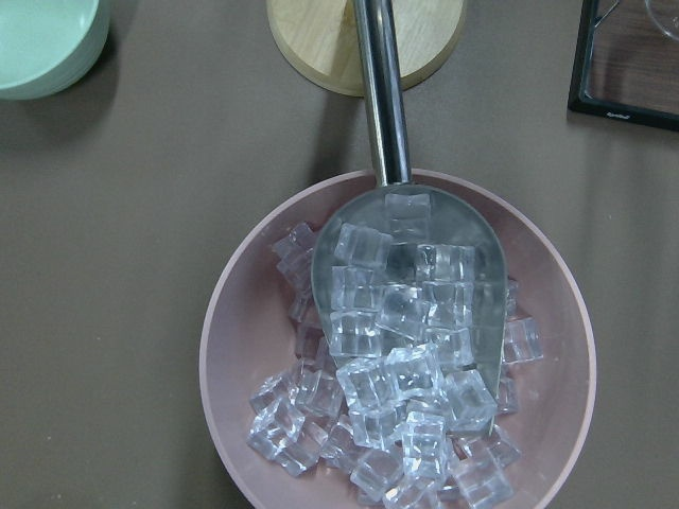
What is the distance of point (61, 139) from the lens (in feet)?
1.182

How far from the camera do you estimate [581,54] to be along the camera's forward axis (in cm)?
35.8

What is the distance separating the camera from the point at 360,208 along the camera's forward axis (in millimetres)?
248

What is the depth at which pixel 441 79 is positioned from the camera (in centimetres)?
36.4

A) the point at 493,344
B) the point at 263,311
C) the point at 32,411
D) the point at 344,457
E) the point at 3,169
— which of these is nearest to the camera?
the point at 493,344

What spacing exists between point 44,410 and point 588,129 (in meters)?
0.433

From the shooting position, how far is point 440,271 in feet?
0.838

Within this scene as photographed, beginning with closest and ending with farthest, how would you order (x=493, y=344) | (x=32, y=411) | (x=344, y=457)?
(x=493, y=344) < (x=344, y=457) < (x=32, y=411)

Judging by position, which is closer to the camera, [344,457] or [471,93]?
[344,457]

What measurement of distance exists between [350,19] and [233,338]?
0.244 meters

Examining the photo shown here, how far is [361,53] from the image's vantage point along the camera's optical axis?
233 millimetres

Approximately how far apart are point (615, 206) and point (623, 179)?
0.068 feet

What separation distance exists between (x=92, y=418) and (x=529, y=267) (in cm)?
30.0

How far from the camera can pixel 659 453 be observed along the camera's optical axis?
0.327m

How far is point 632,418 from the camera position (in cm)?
33.0

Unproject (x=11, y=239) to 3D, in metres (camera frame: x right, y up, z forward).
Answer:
(-0.237, 0.010, 0.351)

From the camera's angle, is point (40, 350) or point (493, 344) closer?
point (493, 344)

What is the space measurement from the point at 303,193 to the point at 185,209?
0.444 ft

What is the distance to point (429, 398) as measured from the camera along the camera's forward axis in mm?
248

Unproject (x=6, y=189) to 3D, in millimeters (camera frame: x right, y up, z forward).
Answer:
(-243, 46, 356)

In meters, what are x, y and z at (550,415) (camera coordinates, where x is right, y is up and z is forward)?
(0.113, -0.088, 0.264)

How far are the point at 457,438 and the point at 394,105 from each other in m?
0.175

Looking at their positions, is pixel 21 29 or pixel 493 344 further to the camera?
pixel 21 29
